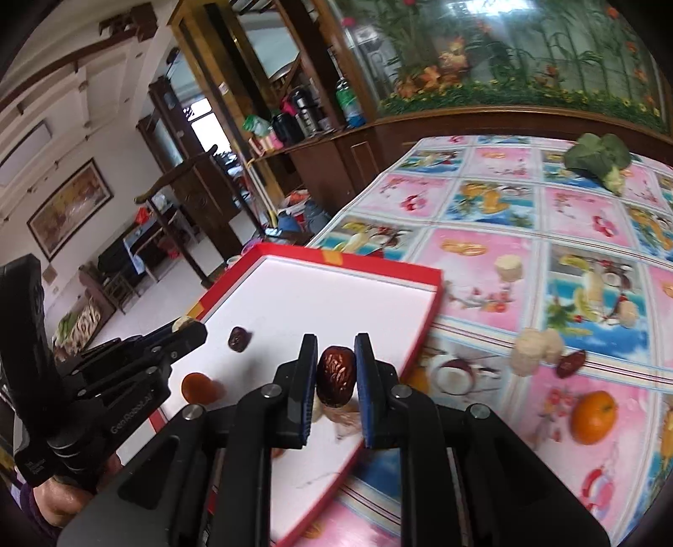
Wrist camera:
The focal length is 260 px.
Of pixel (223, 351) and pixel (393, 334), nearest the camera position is pixel (393, 334).
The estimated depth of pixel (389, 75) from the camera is one thousand sixty-two millimetres.
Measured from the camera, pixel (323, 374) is one hundred seven millimetres away.
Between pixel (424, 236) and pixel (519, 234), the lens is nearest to pixel (519, 234).
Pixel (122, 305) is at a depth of two thousand eight hundred seventy-five millimetres.
